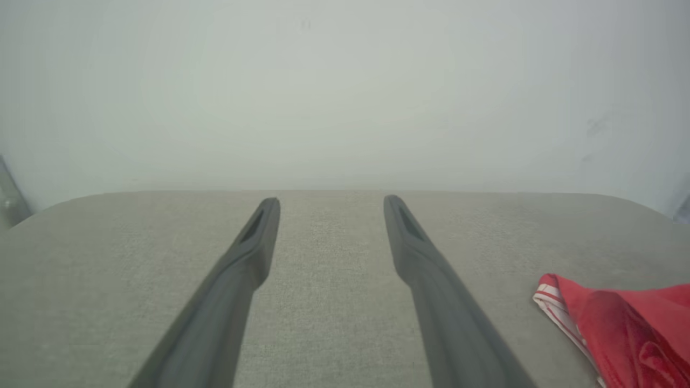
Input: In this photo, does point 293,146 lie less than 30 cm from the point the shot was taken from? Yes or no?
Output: No.
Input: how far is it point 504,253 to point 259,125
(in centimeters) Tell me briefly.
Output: Measured point to point, point 504,253 and point 259,125 are 48.9 cm apart.
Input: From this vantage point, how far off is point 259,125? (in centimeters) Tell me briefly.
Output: The range from the camera to point 259,125 is 55.7 cm.
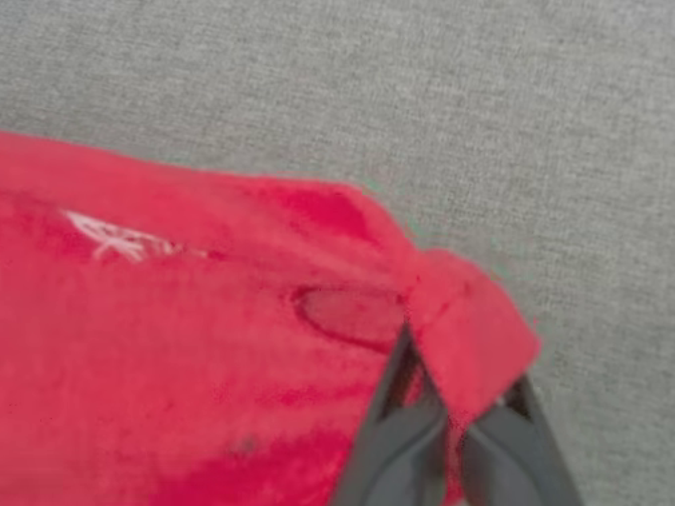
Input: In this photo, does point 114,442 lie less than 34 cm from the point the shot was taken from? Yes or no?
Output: Yes.
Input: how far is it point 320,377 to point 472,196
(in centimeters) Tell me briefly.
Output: Measured point to point, point 320,377 and point 472,196 are 6.5 cm apart.
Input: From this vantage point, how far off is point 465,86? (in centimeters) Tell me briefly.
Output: The range from the camera to point 465,86 is 19.5 cm.
